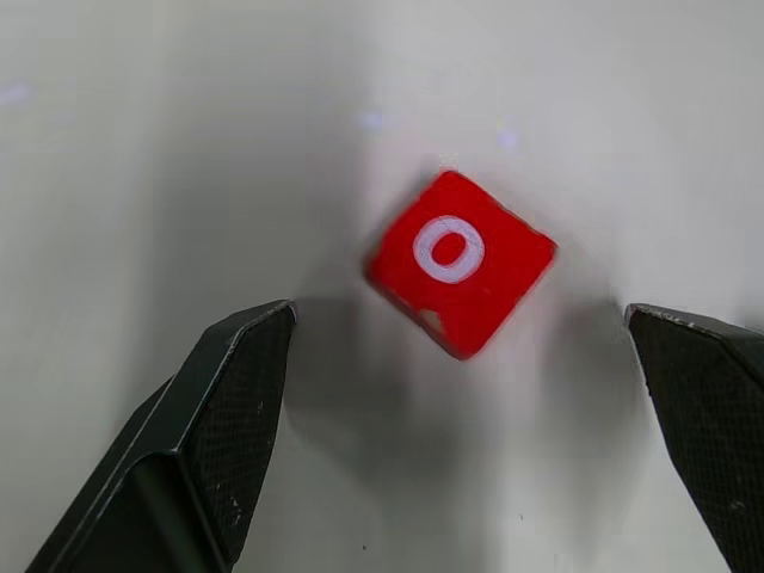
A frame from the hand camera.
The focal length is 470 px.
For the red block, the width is 1.2 inches.
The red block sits 3.9 inches from the camera.
